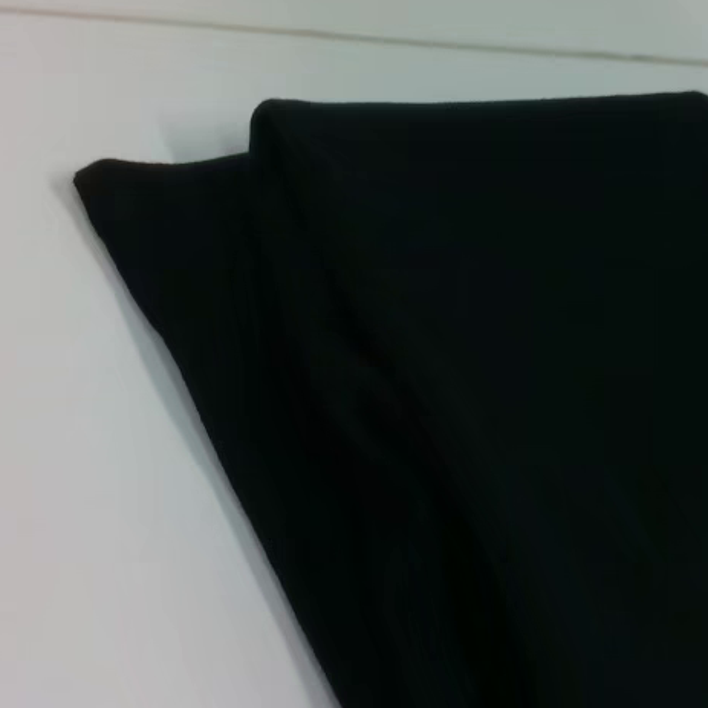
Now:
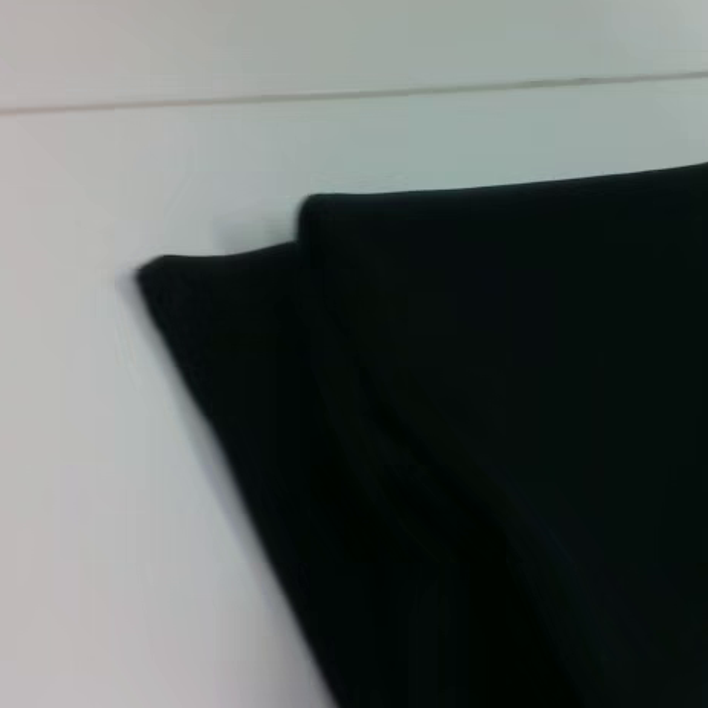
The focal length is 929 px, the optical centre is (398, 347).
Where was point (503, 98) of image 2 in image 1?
[550, 66]
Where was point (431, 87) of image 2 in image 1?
[477, 46]
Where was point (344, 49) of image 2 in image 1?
out of view
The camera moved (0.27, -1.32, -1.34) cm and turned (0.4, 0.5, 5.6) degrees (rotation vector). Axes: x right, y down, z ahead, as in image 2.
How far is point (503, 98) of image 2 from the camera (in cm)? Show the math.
In image 1: (550, 66)
Lens distortion: small
With the camera's turn undone = (550, 66) rotated by (-0.4, -0.5, -5.6) degrees = (514, 60)
Shift in y = 60 - 98 = -38 px
Pixels from centre = 60 - 347 = -287 px
Depth = (focal length · move down - pixels from centre · move ahead) / shift = (929 · (-1.32) - (-287) · (-1.34)) / (-38) = (-1226.28 - 384.58) / (-38) = -1610.86 / (-38) = 42.4 cm
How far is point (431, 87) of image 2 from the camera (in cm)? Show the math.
In image 1: (477, 46)
Lens distortion: small
With the camera's turn undone = (477, 46) rotated by (-0.4, -0.5, -5.6) degrees = (439, 47)
Shift in y = 47 - 87 = -40 px
Pixels from centre = 47 - 347 = -300 px
Depth = (focal length · move down - pixels from centre · move ahead) / shift = (929 · (-1.32) - (-300) · (-1.34)) / (-40) = (-1226.28 - 402) / (-40) = -1628.28 / (-40) = 40.7 cm
